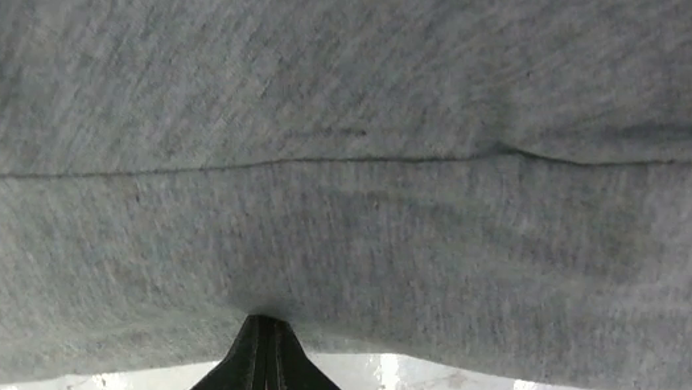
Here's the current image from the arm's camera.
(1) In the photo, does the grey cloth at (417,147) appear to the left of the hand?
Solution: No.
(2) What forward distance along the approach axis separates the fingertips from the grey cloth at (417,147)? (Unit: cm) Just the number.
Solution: 0.6
